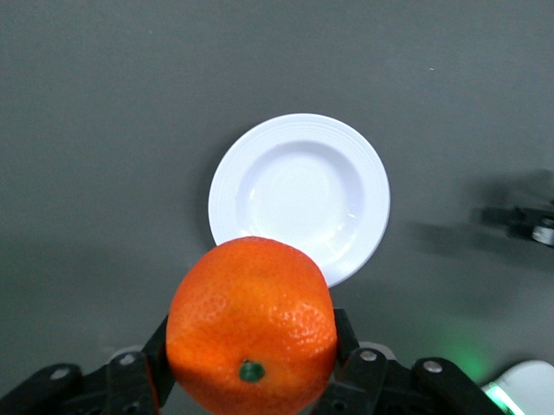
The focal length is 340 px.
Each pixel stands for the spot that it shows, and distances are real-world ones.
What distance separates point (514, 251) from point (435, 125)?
0.24 metres

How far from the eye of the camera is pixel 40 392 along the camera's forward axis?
95 mm

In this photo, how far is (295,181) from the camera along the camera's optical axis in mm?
411

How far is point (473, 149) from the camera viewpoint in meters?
0.45

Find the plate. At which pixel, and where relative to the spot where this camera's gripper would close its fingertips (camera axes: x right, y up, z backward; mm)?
(299, 193), offset (34, 84, -251)

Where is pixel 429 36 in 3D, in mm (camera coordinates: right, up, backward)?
(184, 214, -407)

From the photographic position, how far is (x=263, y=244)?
0.14 meters

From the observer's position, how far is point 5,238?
15.08 inches

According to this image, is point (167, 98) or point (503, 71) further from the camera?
point (503, 71)

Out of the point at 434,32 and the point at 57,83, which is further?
the point at 434,32

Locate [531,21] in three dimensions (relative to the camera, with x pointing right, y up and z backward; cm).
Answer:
(31.8, 24.1, -42.3)

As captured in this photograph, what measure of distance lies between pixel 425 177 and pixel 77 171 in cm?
43.2

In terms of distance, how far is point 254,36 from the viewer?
1.237 feet

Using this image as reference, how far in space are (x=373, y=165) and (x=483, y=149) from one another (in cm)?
17.5

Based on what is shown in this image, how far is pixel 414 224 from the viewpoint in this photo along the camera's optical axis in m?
0.46

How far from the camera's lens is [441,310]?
0.50 metres

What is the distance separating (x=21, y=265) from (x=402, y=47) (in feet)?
1.72

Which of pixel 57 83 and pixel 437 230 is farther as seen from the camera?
pixel 437 230
